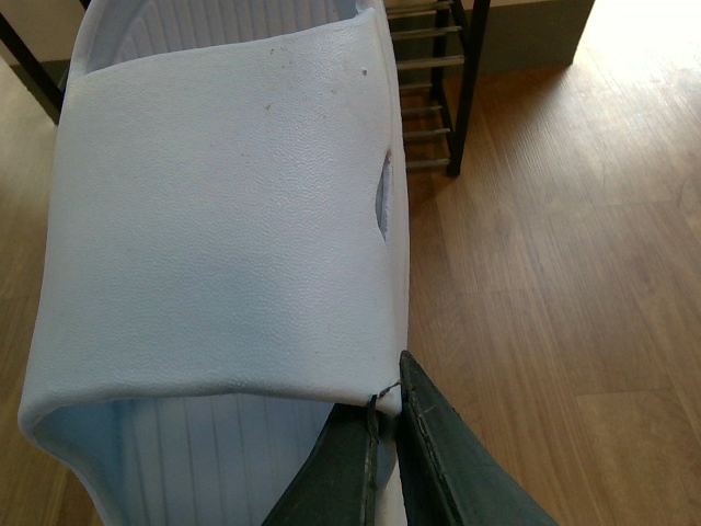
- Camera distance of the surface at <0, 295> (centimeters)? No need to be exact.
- Roughly 61 cm.
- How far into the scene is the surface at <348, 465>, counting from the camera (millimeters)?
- Roughly 64 mm.
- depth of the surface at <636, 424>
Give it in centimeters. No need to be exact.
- Roughly 46 cm.
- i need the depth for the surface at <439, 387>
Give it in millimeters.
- Roughly 495 mm.
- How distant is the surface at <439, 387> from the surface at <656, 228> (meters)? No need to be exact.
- Roughly 0.37 m.
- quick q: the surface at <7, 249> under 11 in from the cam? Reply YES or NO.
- NO.
